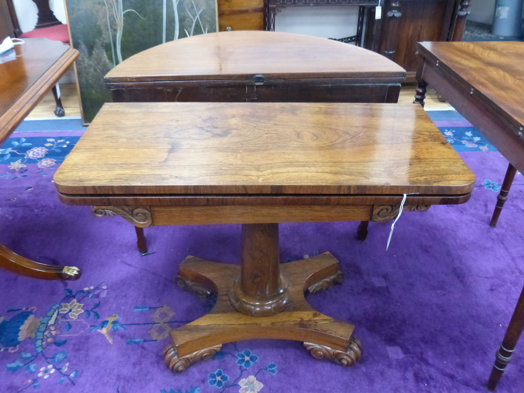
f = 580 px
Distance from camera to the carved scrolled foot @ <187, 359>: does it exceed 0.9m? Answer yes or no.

Yes

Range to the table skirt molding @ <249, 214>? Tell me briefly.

Depth: 1.26m.

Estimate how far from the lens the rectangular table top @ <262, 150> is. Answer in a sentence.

The depth is 1.32m.

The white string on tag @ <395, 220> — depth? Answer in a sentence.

The depth is 1.24m.

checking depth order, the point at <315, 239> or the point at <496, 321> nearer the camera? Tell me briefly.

The point at <496, 321>, I think.

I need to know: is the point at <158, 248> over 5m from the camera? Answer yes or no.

No

